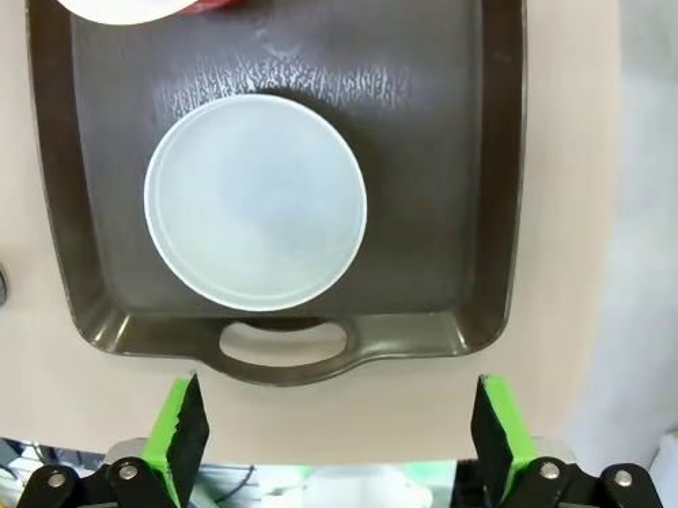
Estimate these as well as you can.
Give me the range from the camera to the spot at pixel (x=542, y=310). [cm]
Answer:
32.2 centimeters
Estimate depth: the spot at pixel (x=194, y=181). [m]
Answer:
0.272 meters
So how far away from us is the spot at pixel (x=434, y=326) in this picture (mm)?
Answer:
318 millimeters
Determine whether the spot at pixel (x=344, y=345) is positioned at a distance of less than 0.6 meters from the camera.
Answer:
yep
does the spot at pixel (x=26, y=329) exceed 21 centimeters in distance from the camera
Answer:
yep
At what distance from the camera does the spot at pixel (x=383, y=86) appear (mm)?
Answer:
269 millimeters
